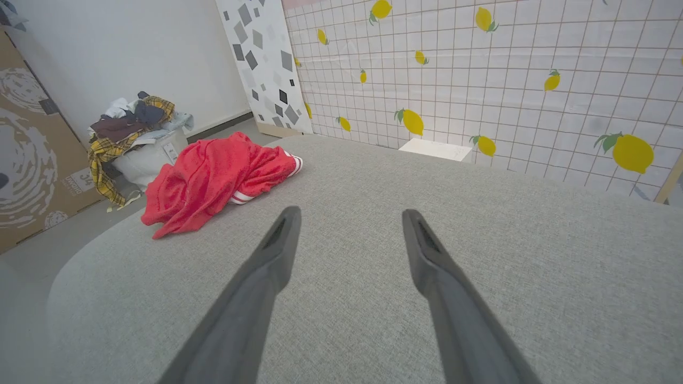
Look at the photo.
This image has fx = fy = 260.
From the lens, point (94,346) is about 23.6cm away.
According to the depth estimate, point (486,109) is 77.4cm from the camera.
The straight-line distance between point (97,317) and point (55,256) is 129.0cm.
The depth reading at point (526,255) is 22.5cm.
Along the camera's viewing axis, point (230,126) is 206.9cm out.
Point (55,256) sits 108.1cm from the camera.
